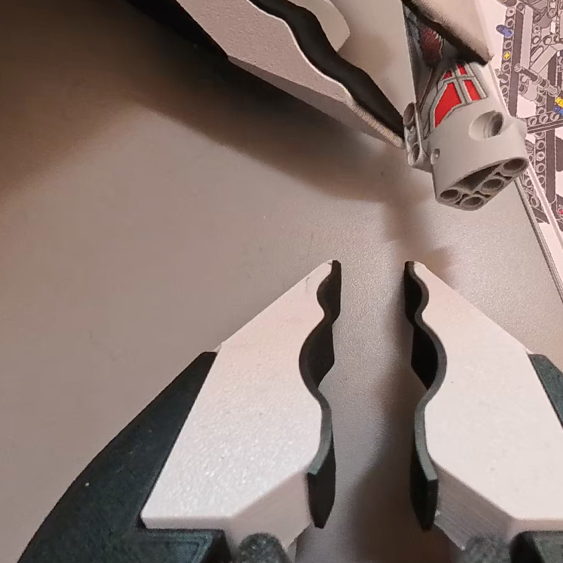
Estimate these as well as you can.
Q1. From the camera's point of view, is pixel (x=539, y=502) or pixel (x=439, y=53) farther away?
A1. pixel (x=439, y=53)

Q2. What's the distance from my viewpoint to pixel (x=339, y=505) (inches)? Number only.
A2. 5.1

Q3. In this picture, how far from the camera is pixel (x=511, y=66) (inches)? Number only.
A3. 6.6

Q4. Depth estimate for pixel (x=362, y=397), please. (in inches) Number only.
A4. 5.5

Q5. how far away is pixel (x=419, y=414) from the camera in this shot
(in inches) Number only.
A5. 2.9

Q6. Report the depth value at pixel (x=119, y=382). (in inches) Number only.
A6. 6.2

Q7. Taking depth into account, what's the distance between pixel (x=339, y=505) and pixel (x=419, y=414) (inches)? Number only.
A7. 2.9

